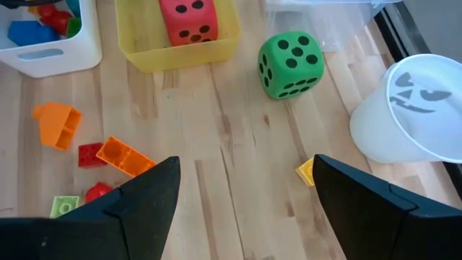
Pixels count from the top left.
A point further along the ray from the red die located at [190, 14] past the red block located at [89, 161] lies on which side of the red block located at [89, 161], left or right?
=> left
Looking from the camera, where would a wedge on the red die located at [190, 14] stop it from drifting sideways into the light green block located at [65, 202], right or left?
=> left
Suppose the red block located at [89, 161] leans over sideways onto the yellow block located at [304, 170]. Which side of the red block located at [89, 161] should be propped, left or right, camera's view?
=> right
Scanning the photo from top to bottom, which of the red die located at [190, 14] or the light green block located at [65, 202] would you reach last?
=> the light green block
If the gripper were directly over the yellow block located at [304, 170] but should be over the light green block located at [65, 202], which way should it shift to correct the error, left or right?
=> left
